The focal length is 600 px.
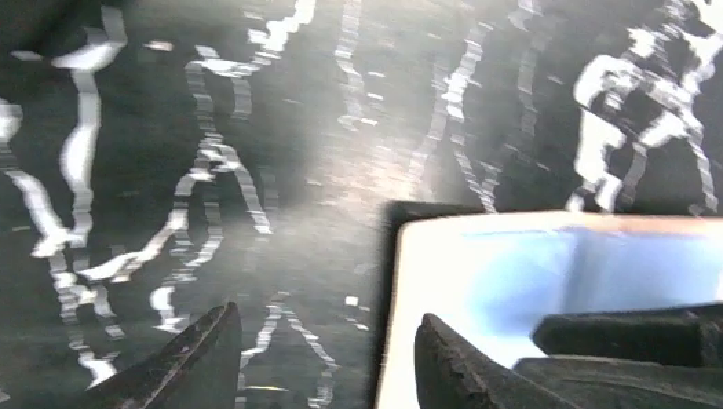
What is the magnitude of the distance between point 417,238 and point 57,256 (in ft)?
0.443

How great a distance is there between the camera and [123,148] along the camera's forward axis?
0.667 feet

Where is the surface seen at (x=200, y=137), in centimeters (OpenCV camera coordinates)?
(-5.7, -2.3, 20.8)

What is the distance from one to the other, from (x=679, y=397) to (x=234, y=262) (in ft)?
0.498

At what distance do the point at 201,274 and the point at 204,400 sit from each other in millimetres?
123

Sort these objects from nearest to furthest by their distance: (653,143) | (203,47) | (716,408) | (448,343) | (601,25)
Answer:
(448,343) → (716,408) → (203,47) → (601,25) → (653,143)

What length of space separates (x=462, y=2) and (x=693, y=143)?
0.390 feet

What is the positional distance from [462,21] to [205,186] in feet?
0.355

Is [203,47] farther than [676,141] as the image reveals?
No

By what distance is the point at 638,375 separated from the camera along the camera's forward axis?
0.170 meters

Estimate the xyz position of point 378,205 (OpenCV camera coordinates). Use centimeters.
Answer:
(0.6, 0.1, 23.1)

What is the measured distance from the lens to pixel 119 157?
0.204 meters

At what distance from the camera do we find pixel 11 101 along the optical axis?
191mm

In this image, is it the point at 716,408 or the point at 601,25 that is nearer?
the point at 716,408

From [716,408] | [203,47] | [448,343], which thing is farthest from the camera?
[203,47]

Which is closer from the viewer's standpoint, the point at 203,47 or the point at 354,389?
the point at 203,47

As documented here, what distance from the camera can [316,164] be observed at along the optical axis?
0.221 m

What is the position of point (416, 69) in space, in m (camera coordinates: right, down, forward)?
(0.019, -0.048, 0.219)

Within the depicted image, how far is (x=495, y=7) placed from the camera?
21.9cm

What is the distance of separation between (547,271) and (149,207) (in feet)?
0.532

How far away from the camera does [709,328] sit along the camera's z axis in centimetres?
18.8

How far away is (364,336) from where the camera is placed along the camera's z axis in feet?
0.813

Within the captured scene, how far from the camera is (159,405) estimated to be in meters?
0.084
